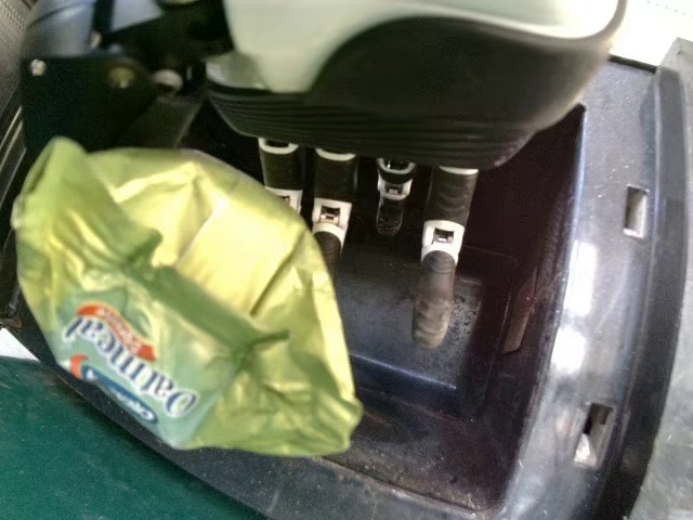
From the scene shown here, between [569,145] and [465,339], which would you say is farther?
[465,339]

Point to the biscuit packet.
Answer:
[185,304]

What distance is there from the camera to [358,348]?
0.427 m

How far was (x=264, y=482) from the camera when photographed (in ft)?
0.462

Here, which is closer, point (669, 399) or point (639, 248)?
point (669, 399)

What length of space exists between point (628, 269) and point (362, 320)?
1.086 ft

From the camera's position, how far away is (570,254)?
0.142 metres

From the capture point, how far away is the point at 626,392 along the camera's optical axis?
4.56 inches

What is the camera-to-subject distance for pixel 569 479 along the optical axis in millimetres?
112

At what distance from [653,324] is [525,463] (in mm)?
68

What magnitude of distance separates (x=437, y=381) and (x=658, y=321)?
0.994 ft

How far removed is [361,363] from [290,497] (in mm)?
287

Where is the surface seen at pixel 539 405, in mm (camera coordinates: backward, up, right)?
(-126, -62, 65)

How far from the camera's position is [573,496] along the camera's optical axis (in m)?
0.109

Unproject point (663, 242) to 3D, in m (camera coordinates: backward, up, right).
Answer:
(-0.122, -0.003, 0.114)

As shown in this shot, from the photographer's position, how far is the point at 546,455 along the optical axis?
11.9cm

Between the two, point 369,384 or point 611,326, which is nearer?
point 611,326

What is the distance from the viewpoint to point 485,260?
0.408 metres
